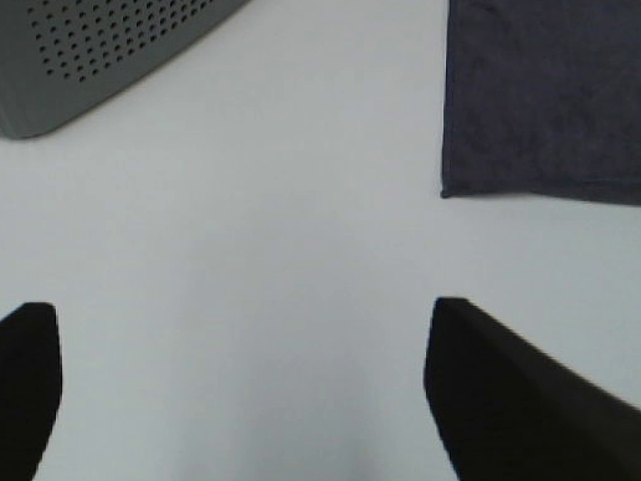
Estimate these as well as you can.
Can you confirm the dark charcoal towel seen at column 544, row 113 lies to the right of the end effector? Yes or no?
yes
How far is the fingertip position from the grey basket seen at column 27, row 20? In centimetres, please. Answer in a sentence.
That's about 30.1 cm.
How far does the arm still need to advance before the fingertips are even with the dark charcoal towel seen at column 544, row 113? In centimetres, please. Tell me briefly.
35.4 cm or so.
